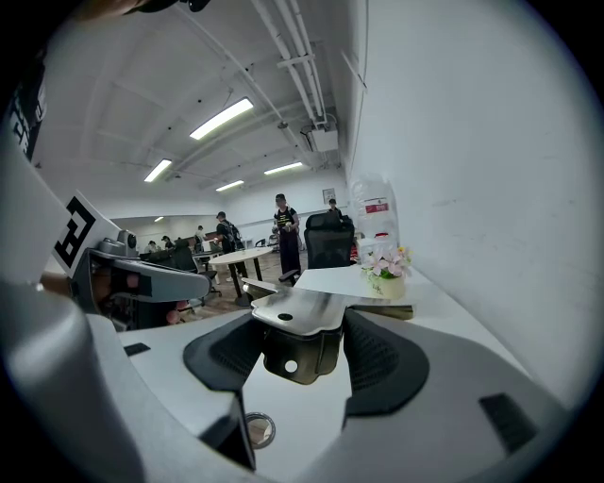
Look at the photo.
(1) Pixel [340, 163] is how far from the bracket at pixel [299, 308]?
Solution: about 5.87 meters
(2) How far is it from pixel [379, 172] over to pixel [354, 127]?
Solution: about 1.20 meters
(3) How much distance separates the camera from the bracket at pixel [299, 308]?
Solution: about 0.09 meters
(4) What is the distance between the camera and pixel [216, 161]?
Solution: about 3.86 meters
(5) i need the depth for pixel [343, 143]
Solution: about 3.27 meters
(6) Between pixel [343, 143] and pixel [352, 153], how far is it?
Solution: about 1.23 meters
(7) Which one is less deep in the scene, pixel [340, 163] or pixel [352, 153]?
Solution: pixel [352, 153]
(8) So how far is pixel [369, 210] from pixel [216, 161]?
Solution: about 4.97 meters
